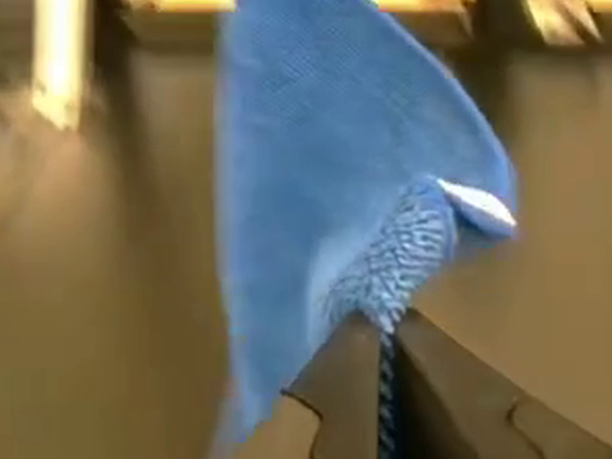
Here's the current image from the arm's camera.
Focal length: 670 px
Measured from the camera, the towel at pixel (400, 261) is 11.5 centimetres away.
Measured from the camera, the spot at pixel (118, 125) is 53.3 centimetres away.
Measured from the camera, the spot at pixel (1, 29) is 63.3 centimetres away.
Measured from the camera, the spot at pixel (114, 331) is 38.5 centimetres away.
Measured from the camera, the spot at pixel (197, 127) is 52.6 centimetres away.
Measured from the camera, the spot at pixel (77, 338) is 38.3 centimetres away.
